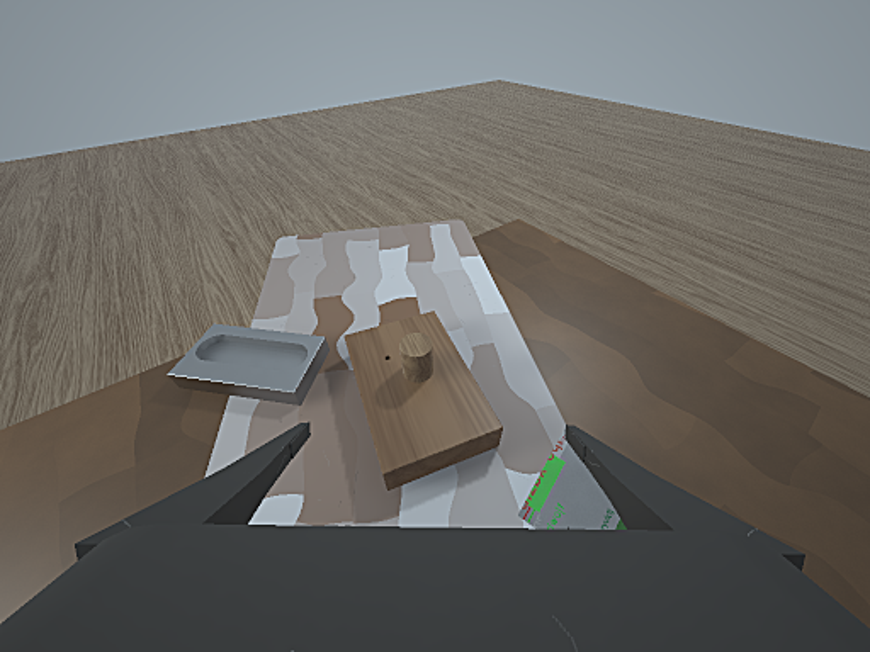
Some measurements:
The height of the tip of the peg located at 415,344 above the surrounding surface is 3cm.
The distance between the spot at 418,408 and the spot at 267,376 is 13cm.
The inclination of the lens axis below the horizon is 44°.
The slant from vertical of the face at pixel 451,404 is 90°.
